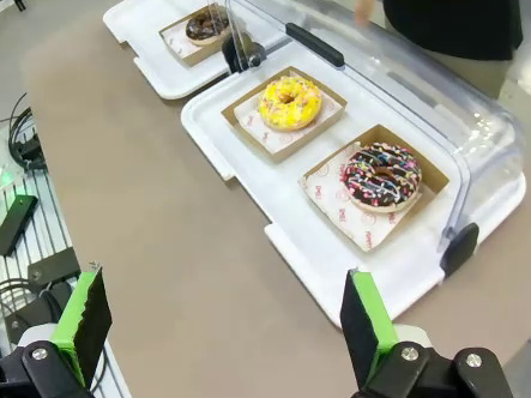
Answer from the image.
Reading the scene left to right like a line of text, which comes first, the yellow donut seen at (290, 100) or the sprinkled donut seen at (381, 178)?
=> The yellow donut.
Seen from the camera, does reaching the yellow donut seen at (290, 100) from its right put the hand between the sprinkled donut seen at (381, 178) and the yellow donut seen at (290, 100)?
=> Yes.
